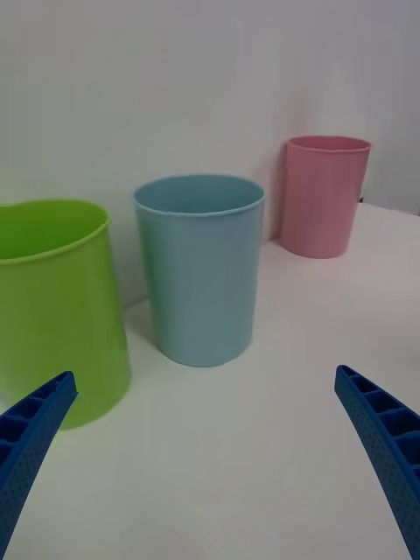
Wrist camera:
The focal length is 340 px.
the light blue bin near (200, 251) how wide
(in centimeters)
14.1 centimeters
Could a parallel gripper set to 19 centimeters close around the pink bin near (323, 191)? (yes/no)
yes
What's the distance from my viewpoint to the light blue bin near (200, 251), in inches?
14.9 inches
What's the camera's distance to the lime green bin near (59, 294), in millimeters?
310 millimeters
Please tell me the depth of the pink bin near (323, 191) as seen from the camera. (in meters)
0.662 meters
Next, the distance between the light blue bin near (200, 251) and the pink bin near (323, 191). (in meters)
0.392 meters
